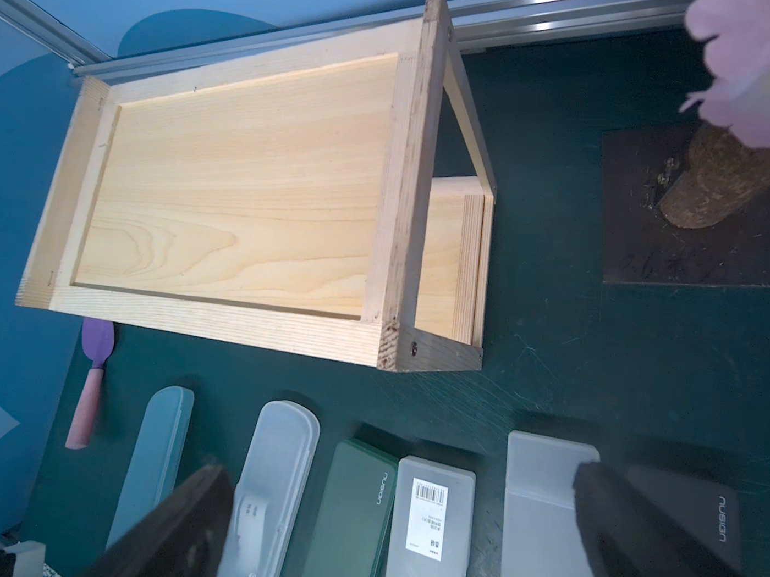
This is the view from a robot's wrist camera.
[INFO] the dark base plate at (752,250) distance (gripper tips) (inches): 14.5
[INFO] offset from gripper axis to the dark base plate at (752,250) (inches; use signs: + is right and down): (11.5, 0.9)
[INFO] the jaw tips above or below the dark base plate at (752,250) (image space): below
